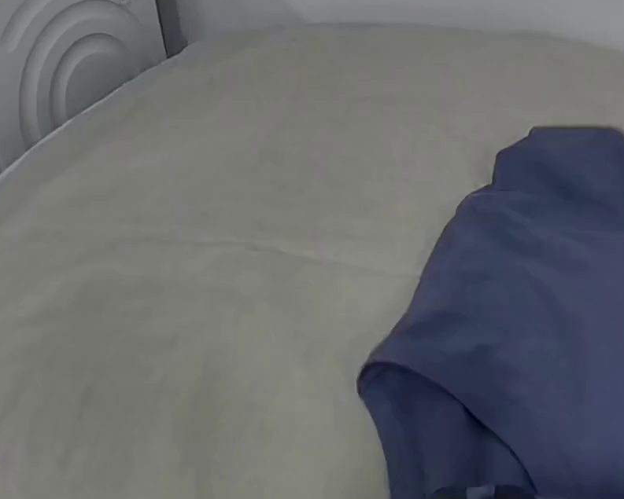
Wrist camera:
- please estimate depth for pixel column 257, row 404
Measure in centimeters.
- 23.4cm
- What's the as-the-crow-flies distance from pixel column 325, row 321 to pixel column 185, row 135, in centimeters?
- 36.1cm
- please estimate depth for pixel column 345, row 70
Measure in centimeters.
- 62.9cm
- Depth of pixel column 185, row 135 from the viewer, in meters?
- 0.535m
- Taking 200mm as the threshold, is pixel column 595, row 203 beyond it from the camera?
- yes
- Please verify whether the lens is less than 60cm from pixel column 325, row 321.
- yes
